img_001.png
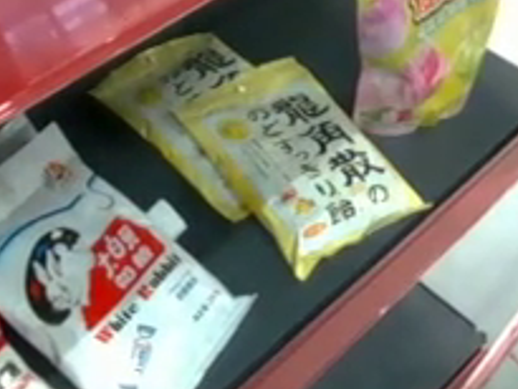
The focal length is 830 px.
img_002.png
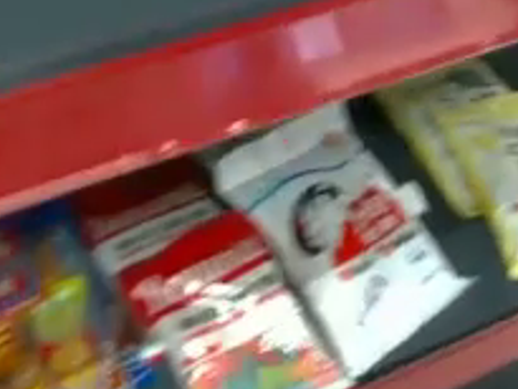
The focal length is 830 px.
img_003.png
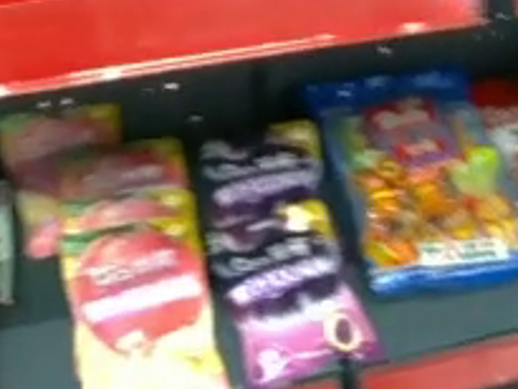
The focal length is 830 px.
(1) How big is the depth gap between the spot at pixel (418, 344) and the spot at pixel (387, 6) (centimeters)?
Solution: 33.1 cm
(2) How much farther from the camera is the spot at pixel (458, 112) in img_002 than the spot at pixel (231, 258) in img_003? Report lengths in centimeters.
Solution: 11.1 cm
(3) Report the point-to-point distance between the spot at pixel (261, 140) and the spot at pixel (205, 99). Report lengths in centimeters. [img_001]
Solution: 6.6 cm
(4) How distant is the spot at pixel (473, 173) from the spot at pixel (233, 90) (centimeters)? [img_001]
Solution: 21.6 cm
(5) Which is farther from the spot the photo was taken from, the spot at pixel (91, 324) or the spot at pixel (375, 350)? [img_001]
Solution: The spot at pixel (375, 350)
